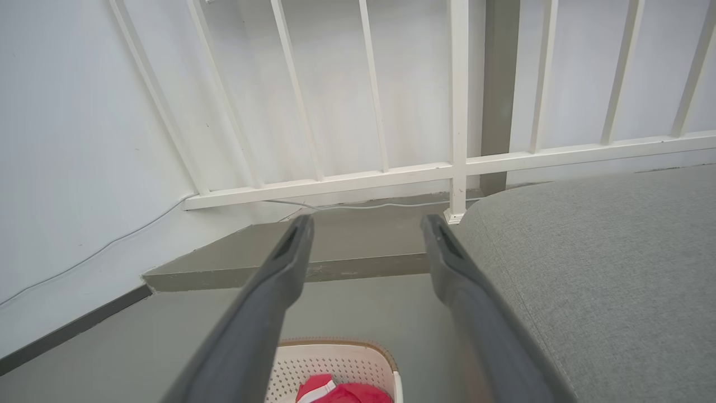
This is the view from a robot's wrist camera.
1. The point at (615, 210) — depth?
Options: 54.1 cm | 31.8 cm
31.8 cm
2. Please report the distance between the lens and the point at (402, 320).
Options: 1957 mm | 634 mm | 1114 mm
634 mm
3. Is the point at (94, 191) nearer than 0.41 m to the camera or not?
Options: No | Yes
No
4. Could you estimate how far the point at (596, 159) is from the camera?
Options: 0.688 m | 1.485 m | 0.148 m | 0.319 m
0.688 m
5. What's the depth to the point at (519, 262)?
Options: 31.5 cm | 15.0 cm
31.5 cm
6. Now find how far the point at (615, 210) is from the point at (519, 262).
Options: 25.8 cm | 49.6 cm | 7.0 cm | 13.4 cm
13.4 cm
